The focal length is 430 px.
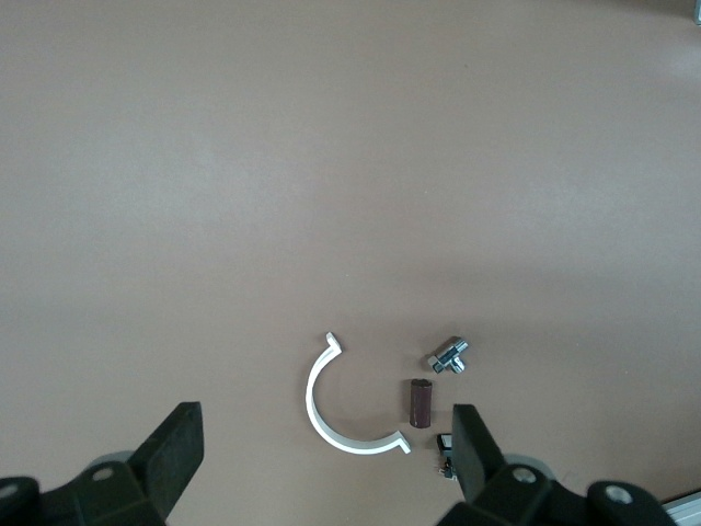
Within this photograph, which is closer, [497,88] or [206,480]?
[497,88]

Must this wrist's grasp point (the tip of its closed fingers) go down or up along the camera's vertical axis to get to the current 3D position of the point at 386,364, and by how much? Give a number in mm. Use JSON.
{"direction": "down", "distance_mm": 74}

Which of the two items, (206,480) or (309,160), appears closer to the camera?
(309,160)

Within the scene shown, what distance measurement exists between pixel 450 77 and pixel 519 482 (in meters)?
0.559

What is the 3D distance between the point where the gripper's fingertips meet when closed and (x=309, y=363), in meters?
0.439

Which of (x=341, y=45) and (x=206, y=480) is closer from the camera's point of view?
(x=341, y=45)

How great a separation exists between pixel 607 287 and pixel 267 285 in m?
0.476

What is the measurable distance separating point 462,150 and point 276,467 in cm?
51.6

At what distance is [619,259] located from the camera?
0.593 meters

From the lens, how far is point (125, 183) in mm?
563

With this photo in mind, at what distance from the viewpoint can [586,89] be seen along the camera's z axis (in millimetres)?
568

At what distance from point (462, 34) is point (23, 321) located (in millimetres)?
710

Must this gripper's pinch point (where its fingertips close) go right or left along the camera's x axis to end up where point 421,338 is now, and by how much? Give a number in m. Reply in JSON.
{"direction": "right", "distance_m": 0.104}

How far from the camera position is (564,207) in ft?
1.913

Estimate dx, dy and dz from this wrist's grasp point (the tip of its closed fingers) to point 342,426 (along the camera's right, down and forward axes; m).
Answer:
(-0.006, 0.165, 0.441)

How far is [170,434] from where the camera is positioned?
0.128 meters

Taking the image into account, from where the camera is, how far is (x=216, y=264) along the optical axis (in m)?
0.577

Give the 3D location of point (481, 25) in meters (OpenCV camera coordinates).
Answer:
(0.168, -0.319, 0.556)

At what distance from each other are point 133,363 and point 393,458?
39.3cm

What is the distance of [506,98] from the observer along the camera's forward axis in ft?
1.857

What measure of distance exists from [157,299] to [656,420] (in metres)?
0.738

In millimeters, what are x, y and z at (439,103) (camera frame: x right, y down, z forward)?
(114, -219, 564)

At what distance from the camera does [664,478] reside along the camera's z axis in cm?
62.8

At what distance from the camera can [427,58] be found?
55.8 centimetres

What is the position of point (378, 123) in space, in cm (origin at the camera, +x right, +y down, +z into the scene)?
(3.3, -19.2, 56.5)
